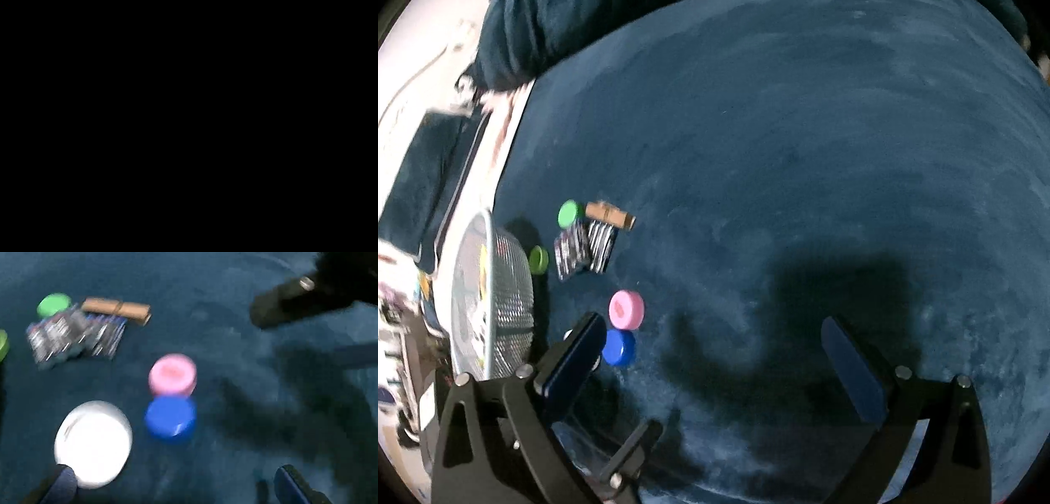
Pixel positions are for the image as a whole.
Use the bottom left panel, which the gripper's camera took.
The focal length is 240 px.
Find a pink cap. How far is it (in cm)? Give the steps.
Position in the image: (173, 374)
Edges: (148, 374), (196, 374)
Apparent size = 196 − 148 = 48 px
Real size ≈ 3.1 cm
Depth = focal length × real size / apparent size = 240 × 3.1 / 48 = 15.5 cm
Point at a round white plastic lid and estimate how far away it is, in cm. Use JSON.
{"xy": [93, 443], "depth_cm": 12.4}
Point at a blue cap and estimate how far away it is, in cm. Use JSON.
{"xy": [171, 418], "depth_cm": 13.4}
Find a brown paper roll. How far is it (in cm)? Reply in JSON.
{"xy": [116, 309], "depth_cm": 19.3}
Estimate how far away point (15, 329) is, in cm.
17.4
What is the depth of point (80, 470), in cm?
11.6
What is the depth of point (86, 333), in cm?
16.6
